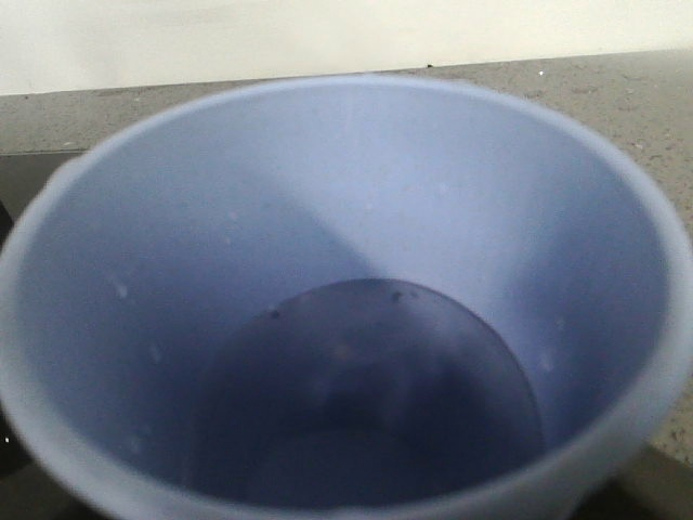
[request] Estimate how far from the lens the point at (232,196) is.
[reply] about 12.2 cm
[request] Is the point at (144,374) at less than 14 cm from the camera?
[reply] yep
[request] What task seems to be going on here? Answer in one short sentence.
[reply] The camera seems to be held over an open container, perhaps to pick it up or look inside, though the exact task isn't clear.
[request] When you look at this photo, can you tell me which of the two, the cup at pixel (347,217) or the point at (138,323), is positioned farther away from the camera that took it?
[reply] the cup at pixel (347,217)
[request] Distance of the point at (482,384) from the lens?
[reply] about 12.2 cm
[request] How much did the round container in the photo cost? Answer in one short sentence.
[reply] The photo doesn't show what the container cost, so I can't tell.
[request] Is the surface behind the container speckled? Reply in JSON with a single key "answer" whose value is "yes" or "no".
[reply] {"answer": "yes"}
